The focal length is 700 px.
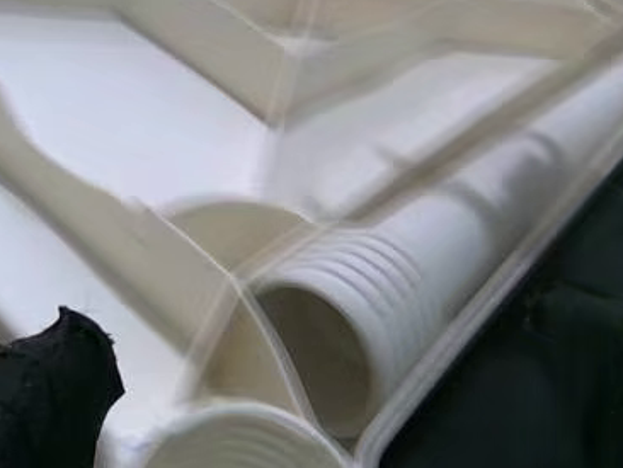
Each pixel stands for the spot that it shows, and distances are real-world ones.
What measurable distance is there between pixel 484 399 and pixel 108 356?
160 millimetres

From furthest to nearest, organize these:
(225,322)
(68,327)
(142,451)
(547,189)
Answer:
1. (547,189)
2. (225,322)
3. (142,451)
4. (68,327)

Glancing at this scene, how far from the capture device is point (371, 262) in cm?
18.0

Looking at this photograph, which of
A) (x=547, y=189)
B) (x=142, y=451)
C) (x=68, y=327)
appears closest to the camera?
(x=68, y=327)

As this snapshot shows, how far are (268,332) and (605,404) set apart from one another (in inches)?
3.76

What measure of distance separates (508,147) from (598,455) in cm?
19.9

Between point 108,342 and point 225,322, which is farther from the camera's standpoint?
point 225,322

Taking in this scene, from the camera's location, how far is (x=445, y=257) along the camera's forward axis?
8.00 inches

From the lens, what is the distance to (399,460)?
20.2 centimetres

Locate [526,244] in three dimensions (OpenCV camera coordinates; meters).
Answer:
(0.080, 0.004, 0.256)

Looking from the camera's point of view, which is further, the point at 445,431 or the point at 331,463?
the point at 445,431

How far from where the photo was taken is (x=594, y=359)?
0.087 meters

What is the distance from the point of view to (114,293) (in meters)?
0.198

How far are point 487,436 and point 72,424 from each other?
0.538 feet

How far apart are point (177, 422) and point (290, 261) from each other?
5.0 cm

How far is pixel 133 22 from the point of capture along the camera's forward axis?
31.5 cm

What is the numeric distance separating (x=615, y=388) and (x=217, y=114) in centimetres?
22.7

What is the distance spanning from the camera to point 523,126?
0.964 ft

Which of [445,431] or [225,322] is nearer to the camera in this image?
[225,322]

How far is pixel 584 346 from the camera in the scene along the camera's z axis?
90 millimetres

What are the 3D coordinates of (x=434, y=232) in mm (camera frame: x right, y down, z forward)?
(37, 0, 206)

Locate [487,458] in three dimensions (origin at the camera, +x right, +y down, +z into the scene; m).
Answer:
(0.055, 0.070, 0.212)

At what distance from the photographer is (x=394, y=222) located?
7.87 inches
